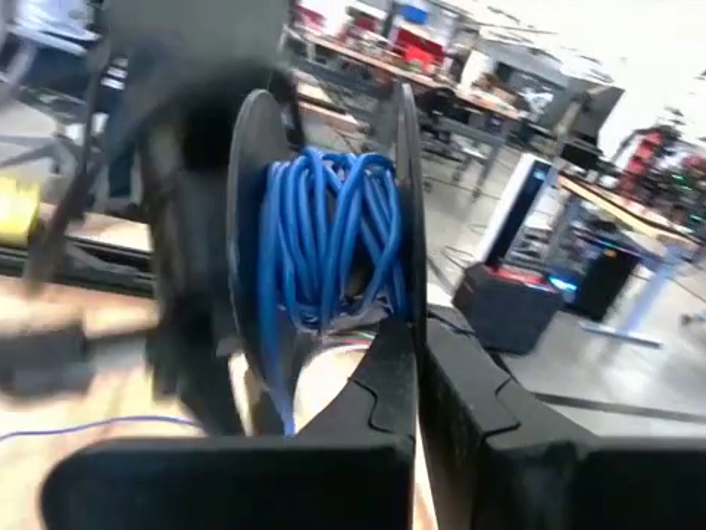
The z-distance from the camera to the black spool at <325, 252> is 11.0 cm.
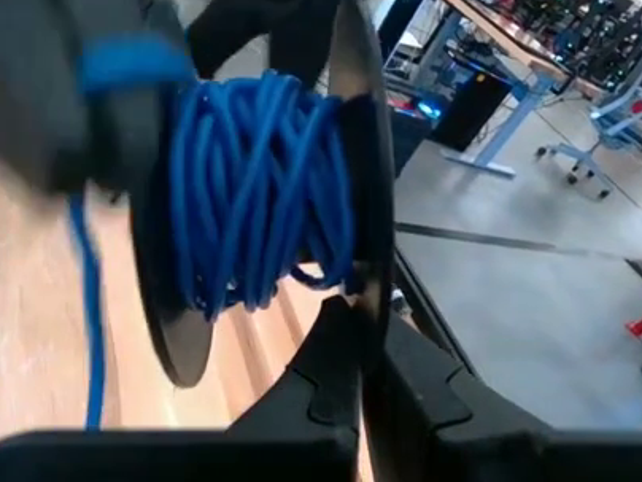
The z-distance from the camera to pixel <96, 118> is 7.6 cm.
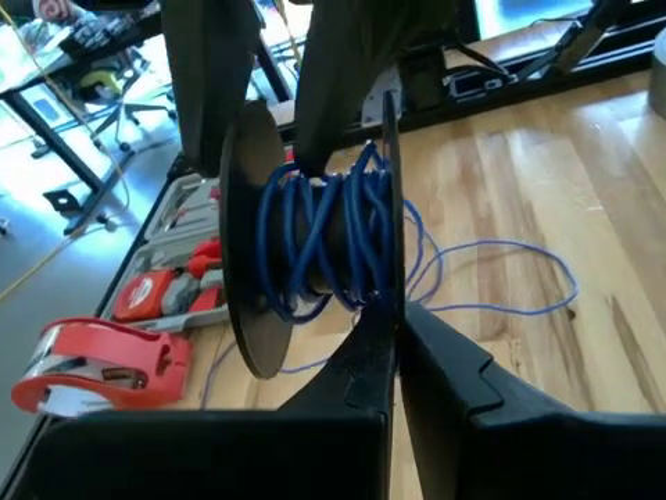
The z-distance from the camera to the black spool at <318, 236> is 11.9 cm.
